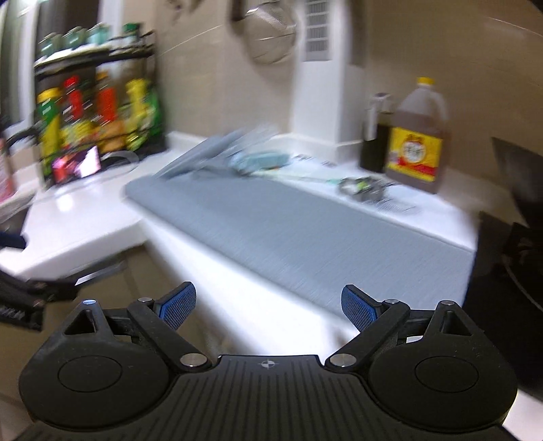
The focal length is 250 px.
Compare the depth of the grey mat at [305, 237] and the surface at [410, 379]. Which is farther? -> The grey mat at [305, 237], it's more distant.
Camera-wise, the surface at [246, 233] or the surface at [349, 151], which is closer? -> That would be the surface at [246, 233].
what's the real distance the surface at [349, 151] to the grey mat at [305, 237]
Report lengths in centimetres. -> About 42.0 centimeters.
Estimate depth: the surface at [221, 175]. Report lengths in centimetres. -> Its depth is about 49.4 centimeters.
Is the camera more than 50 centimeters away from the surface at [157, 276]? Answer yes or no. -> no
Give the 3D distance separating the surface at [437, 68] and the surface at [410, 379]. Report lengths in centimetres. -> That's roughly 68.9 centimeters.
